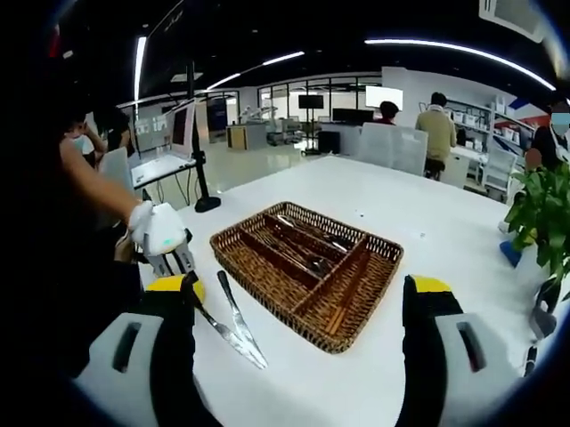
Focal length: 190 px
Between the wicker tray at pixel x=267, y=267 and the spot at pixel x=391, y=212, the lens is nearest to the wicker tray at pixel x=267, y=267.
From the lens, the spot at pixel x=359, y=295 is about 29.8 cm away.
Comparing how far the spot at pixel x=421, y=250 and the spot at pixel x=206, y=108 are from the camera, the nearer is the spot at pixel x=421, y=250.
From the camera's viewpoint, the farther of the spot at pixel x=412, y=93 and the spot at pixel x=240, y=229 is the spot at pixel x=412, y=93.
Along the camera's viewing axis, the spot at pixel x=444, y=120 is 153.0 cm out.
